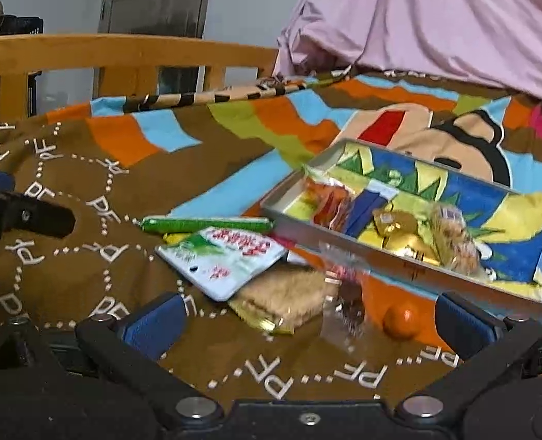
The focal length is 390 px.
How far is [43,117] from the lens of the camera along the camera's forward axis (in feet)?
1.46

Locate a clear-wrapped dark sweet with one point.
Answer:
[347, 301]

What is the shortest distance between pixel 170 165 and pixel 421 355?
0.32m

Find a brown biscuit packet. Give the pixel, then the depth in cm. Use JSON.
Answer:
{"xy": [285, 293], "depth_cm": 28.8}

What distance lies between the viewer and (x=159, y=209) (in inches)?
15.17

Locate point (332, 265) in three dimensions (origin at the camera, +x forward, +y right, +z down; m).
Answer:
(0.339, 0.054, 0.040)

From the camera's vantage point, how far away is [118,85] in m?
0.59

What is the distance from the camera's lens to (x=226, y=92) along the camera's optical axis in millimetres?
681

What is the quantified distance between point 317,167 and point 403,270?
231 mm

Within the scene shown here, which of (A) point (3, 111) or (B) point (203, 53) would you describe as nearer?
(A) point (3, 111)

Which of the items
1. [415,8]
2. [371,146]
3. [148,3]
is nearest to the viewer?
[371,146]

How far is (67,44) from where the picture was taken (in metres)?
0.48

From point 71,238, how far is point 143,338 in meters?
0.23

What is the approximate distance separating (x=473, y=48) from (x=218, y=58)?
1.804 ft

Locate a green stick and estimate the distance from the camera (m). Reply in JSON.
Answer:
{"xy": [208, 224], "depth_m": 0.383}

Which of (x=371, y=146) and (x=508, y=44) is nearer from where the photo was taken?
(x=371, y=146)

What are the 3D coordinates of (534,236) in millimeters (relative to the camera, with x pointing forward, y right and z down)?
(430, 348, 26)

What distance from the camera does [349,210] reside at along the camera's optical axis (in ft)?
1.48

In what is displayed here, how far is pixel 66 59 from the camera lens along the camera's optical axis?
0.49 metres

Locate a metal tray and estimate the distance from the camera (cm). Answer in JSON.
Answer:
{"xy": [410, 267], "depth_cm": 35.6}

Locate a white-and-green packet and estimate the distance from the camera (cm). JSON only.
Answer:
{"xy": [223, 254], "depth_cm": 31.2}

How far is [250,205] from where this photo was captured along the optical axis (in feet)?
1.47

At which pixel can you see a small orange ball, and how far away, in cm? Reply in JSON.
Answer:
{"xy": [402, 320], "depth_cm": 29.1}
